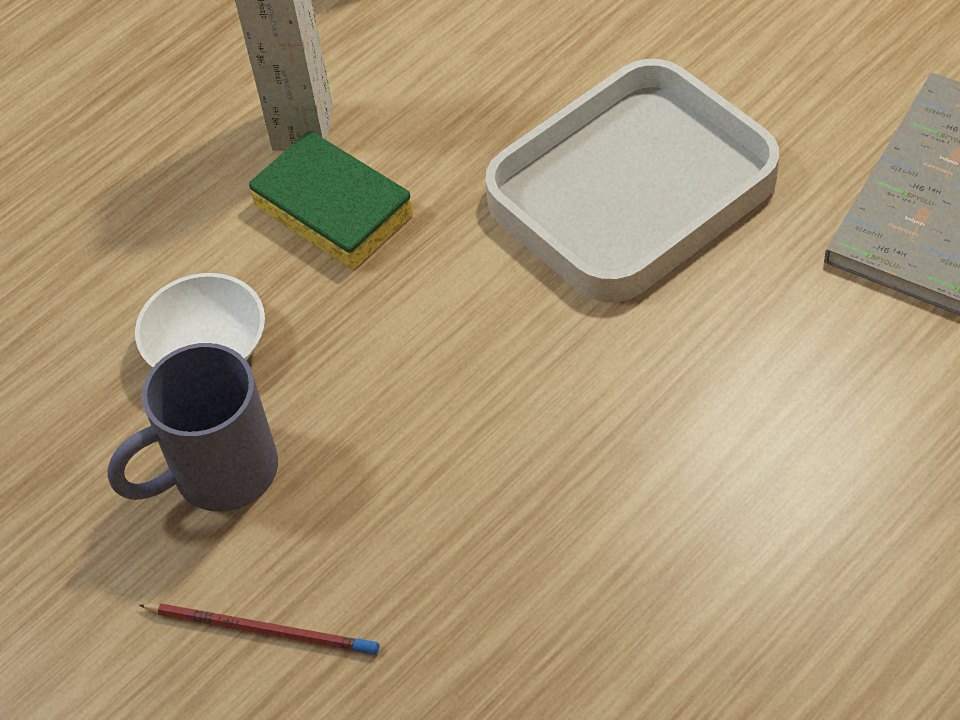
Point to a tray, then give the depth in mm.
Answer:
(631, 179), 1197 mm

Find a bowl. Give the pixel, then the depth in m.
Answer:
(200, 316), 1.152 m

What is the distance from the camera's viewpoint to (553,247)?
1139 millimetres

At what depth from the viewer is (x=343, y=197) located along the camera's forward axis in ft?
3.863

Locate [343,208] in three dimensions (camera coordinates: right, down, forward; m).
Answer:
(-0.092, -0.103, 1.172)

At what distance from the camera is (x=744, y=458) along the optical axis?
1.065 meters

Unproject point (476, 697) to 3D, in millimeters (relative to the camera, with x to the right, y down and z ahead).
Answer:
(-2, 193, 987)

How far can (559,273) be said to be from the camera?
115.5cm

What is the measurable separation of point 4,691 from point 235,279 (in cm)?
30.3

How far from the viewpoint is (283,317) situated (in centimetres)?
115.3

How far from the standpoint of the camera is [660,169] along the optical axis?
1.200 m

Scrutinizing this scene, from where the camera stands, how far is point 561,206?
118.7 cm

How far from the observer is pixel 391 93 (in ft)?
4.147

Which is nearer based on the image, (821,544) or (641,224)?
(821,544)

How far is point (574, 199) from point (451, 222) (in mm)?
86

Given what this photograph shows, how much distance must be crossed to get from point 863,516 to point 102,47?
673 millimetres

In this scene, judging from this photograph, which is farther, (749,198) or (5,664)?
(749,198)

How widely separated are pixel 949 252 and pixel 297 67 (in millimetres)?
450

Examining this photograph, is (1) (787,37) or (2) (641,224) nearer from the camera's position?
(2) (641,224)
